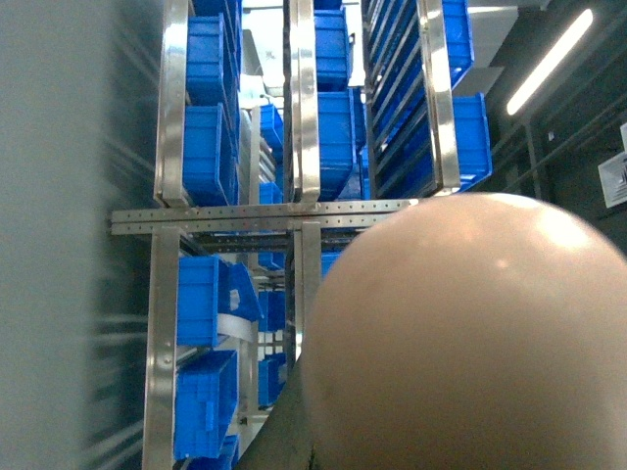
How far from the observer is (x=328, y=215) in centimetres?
167.4

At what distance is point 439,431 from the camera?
0.062 metres

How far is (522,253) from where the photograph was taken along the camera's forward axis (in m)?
0.068

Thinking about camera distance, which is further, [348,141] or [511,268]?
[348,141]

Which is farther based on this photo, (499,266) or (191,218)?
(191,218)

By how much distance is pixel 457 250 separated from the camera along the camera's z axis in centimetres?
7.0

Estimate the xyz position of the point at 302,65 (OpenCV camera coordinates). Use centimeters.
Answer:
(-7.7, -74.9, 163.9)

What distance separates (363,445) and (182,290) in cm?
159.7

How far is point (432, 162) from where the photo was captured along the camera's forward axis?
159.0 cm

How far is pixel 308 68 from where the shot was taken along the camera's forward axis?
163.7cm

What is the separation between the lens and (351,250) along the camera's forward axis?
8.5 centimetres

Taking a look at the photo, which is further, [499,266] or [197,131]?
[197,131]

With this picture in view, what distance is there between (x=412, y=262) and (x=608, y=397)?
0.036 m

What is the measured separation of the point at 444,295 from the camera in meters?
0.067

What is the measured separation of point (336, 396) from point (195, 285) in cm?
158.1

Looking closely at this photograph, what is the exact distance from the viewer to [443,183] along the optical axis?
60.04 inches

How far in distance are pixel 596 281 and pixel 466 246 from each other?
0.021m

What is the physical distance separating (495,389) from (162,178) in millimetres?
1618

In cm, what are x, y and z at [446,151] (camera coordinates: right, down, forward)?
(49.2, -36.9, 155.2)

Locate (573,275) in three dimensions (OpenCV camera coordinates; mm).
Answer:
(42, 5, 65)

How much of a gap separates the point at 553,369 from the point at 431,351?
1.8cm
